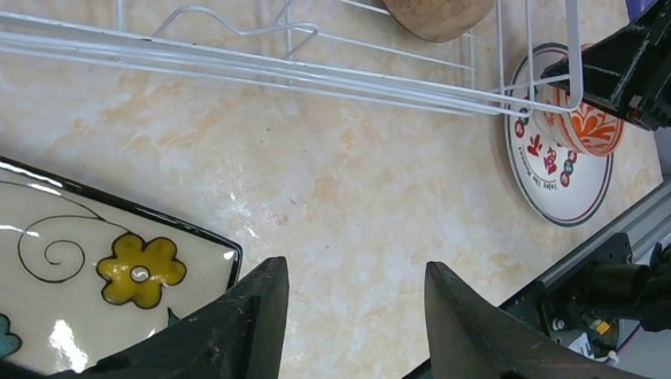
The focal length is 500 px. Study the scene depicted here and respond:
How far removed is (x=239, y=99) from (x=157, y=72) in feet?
0.18

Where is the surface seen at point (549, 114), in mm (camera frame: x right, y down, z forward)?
(212, -74, 487)

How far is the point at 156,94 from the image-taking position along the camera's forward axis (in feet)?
1.07

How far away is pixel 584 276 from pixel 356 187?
321mm

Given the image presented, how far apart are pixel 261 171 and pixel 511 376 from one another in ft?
1.01

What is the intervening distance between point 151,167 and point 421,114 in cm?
24.1

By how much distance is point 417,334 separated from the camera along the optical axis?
0.43 metres

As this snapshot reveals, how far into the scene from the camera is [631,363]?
616 mm

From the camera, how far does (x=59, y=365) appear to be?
0.28 m

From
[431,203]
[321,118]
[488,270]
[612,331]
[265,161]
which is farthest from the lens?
[612,331]

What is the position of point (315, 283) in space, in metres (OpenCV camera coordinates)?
(-0.015, 0.072, 0.380)

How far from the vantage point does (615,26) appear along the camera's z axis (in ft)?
2.15

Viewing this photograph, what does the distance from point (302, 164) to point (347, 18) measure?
0.13 m

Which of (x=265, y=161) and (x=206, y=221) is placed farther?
(x=265, y=161)

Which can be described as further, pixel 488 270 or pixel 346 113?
pixel 488 270

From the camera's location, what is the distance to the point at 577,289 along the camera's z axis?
0.55 meters

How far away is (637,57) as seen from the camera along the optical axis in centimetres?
37.9

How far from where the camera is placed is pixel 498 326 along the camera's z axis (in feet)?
0.30

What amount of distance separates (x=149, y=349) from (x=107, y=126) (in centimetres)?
26.0

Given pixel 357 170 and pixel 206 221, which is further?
pixel 357 170

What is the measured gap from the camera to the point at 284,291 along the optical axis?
0.14 m

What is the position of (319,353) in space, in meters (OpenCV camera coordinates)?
(-0.012, 0.126, 0.377)

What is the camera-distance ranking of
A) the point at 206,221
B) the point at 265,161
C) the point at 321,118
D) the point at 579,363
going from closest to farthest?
the point at 579,363, the point at 206,221, the point at 265,161, the point at 321,118
